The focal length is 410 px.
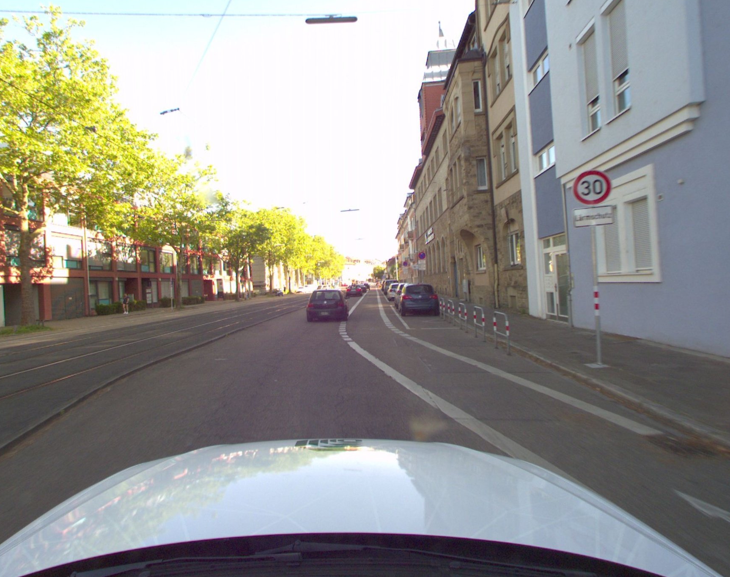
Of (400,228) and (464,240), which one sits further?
(400,228)

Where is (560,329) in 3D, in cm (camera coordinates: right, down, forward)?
(506, 107, 1140)

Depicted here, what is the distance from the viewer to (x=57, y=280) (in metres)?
27.8

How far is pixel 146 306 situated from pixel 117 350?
30.1m

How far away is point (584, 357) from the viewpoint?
25.1 ft

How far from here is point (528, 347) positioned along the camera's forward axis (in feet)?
29.8

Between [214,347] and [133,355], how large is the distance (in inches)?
77.0

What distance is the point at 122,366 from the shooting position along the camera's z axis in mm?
7310

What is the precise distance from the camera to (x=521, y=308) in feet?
53.9

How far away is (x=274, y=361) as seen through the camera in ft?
26.6

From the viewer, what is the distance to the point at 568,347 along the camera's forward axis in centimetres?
884

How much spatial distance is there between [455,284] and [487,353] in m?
22.9

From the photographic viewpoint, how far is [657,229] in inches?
334

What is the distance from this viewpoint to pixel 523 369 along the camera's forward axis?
23.8ft

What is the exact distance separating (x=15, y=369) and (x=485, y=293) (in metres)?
18.9

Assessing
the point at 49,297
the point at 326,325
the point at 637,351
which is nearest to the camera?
the point at 637,351

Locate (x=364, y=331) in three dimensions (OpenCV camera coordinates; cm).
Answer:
(-6, 133, 1286)

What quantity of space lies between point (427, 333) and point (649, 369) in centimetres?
617

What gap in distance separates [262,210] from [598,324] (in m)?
48.2

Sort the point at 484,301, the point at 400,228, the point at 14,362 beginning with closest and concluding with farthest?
the point at 14,362 → the point at 484,301 → the point at 400,228

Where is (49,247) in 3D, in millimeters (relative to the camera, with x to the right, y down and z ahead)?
(-22633, -2911, 27176)

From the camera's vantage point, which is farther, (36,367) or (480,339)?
(480,339)
